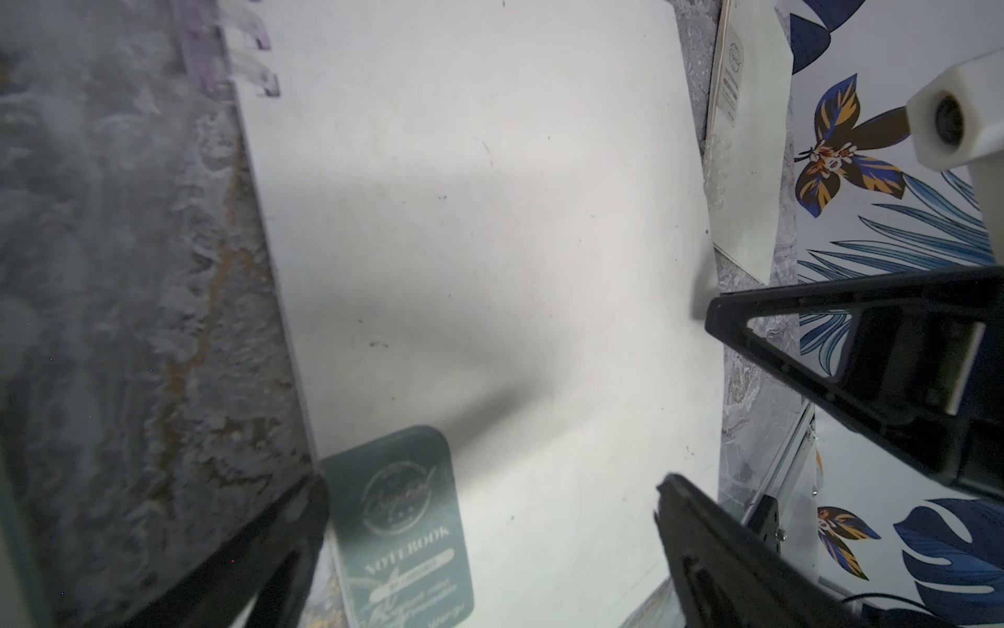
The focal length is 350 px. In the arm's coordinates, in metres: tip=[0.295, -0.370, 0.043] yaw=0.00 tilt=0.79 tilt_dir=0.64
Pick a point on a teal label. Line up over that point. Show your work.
Teal label: pixel (396, 522)
Where the gripper would land: (442, 457)
Offset right in the picture ≈ -0.016 m
Offset up in the picture ≈ -0.015 m
Picture right, in the arm's axes = (cos(yaw), sin(yaw)) = (cos(0.00), sin(0.00)) = (1.000, 0.000)
Picture up, in the arm's axes = (-sin(yaw), cos(yaw)) = (0.000, 1.000)
Move = offset right × picture right + offset up × picture up = -0.016 × (1.000, 0.000) + (-0.015) × (0.000, 1.000) = (-0.016, -0.015) m
Target = tip + move = (0.295, -0.370) + (-0.016, -0.015) = (0.279, -0.385) m
Length of the move = √((-0.016)² + (-0.015)²) = 0.022 m
Lined up before moving (within 0.02 m)? 0.022 ≥ 0.02, so no
